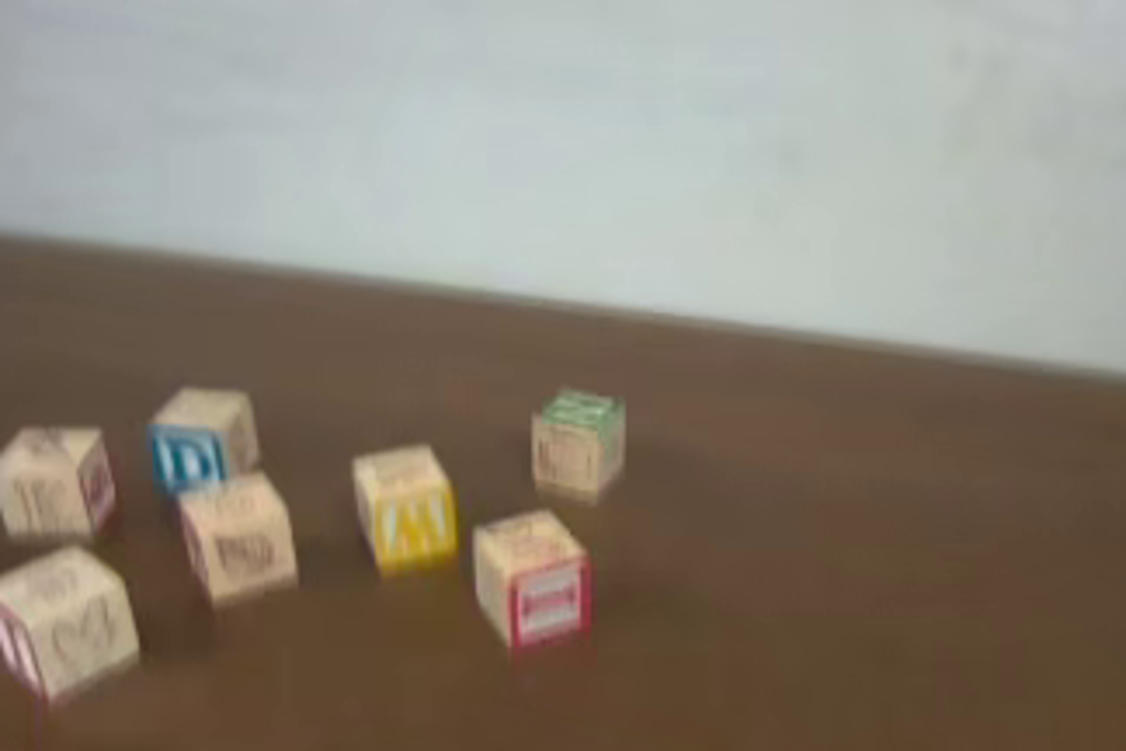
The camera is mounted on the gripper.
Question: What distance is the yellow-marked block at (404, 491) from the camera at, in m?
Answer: 0.411 meters.

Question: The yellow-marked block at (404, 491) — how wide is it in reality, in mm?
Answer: 32 millimeters.

